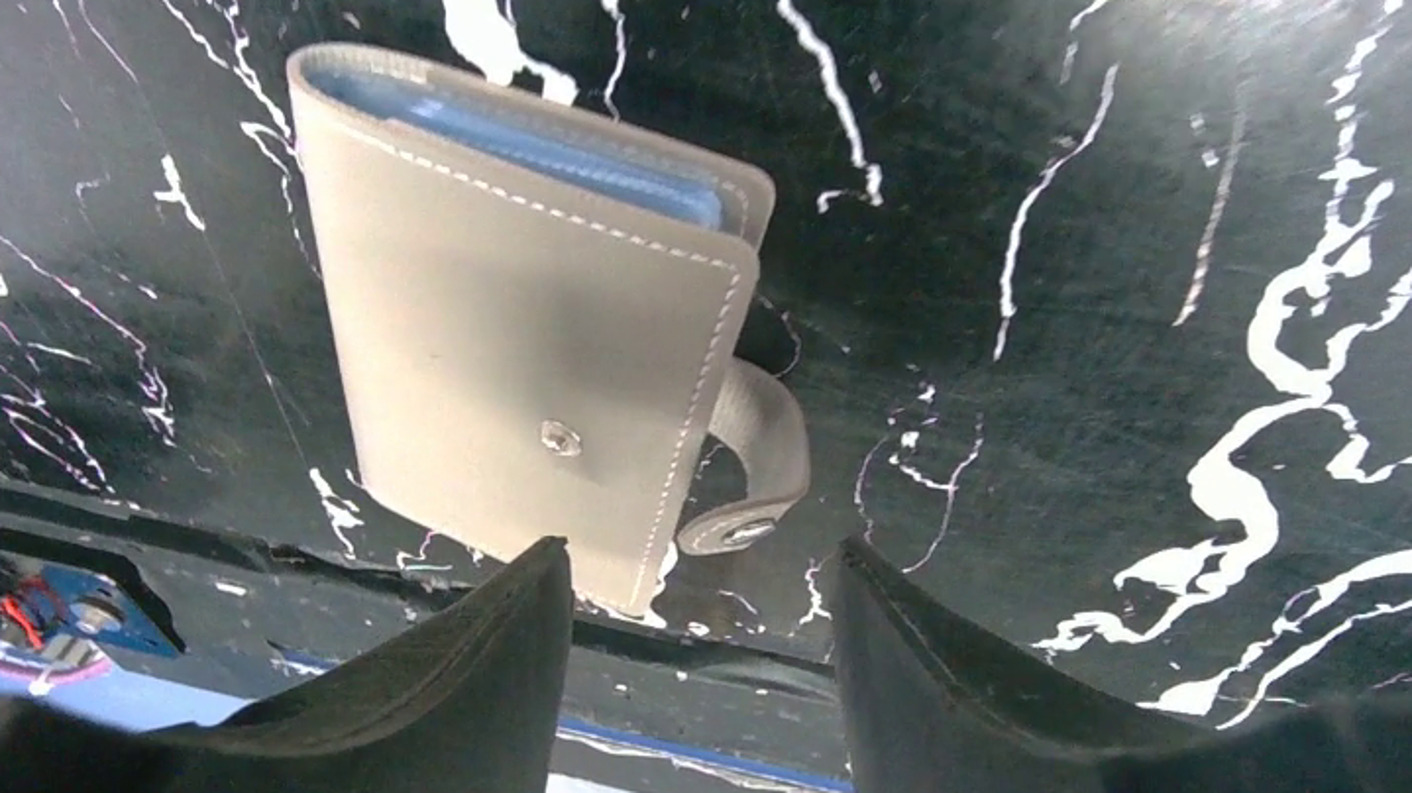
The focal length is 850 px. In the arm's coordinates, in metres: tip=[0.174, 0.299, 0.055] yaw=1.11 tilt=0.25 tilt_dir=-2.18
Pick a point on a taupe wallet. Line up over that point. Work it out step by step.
Taupe wallet: at (539, 236)
Where the gripper would land: (737, 423)
Error right in the image ≈ -0.028 m
Error up in the image ≈ 0.048 m
Image right, in the arm's axes = (cos(yaw), sin(yaw)) = (cos(1.11), sin(1.11)) = (0.445, 0.896)
Image up, in the arm's axes = (-sin(yaw), cos(yaw)) = (-0.896, 0.445)
Move = error right × image right + error up × image up = -0.028 × (0.445, 0.896) + 0.048 × (-0.896, 0.445) = (-0.055, -0.004) m
Target = tip + move = (0.174, 0.299) + (-0.055, -0.004) = (0.119, 0.295) m
Distance to move = √((-0.055)² + (-0.004)²) = 0.055 m
Already lined up (within 0.02 m)? 0.055 ≥ 0.02, so no
